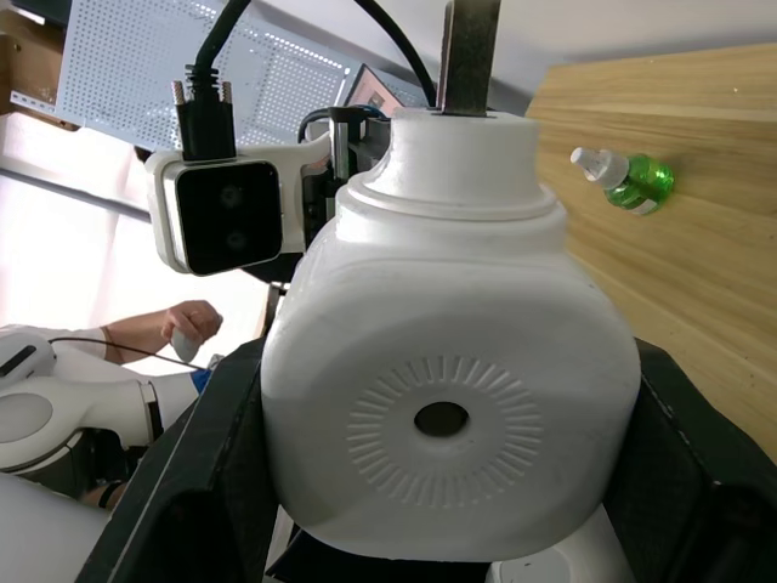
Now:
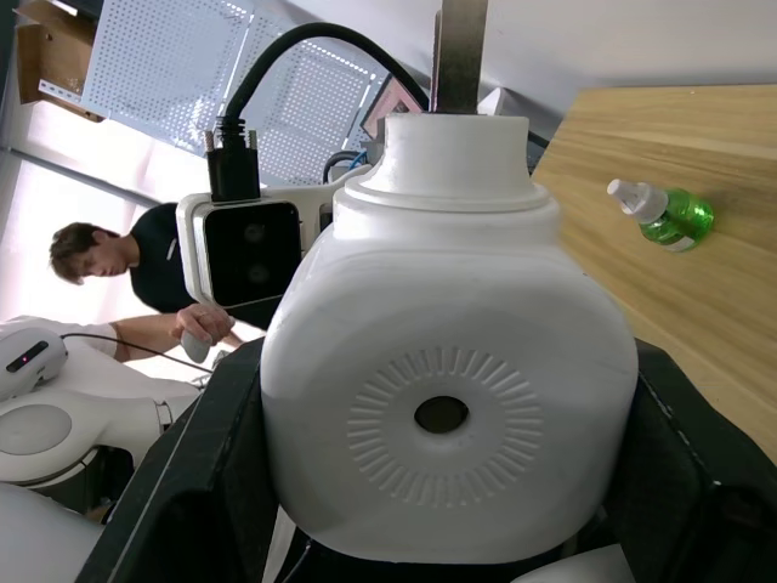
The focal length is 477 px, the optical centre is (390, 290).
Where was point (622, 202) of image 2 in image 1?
[585, 169]
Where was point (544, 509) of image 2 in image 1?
on the gripper
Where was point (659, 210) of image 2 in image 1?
[621, 175]
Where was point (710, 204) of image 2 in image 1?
[670, 167]
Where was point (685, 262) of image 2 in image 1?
[650, 225]
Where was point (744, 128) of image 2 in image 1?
[699, 91]
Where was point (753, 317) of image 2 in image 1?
[712, 270]
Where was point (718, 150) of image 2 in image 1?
[675, 114]
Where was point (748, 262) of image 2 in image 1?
[706, 219]
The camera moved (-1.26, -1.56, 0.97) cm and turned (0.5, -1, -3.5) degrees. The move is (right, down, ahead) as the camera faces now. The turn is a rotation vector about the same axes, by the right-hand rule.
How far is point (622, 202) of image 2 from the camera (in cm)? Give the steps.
Match in image 1: (585, 169)
Lens distortion: small
Without the rotation = (585, 169) rotated by (-0.5, 1, 3.5) degrees = (601, 185)
Parallax in x = 601 - 622 = -21 px
Pixels from centre = 601 - 390 = 211 px
Depth = (focal length * move right - pixels from centre * move ahead) / parallax = (477 * (-1.26) - 211 * 0.97) / (-21) = (-601.02 - 204.67) / (-21) = -805.69 / (-21) = 38.4 cm
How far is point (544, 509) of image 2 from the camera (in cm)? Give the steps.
Match in image 1: it moves with the camera, so can't triangulate
Depth ~ 7.8 cm
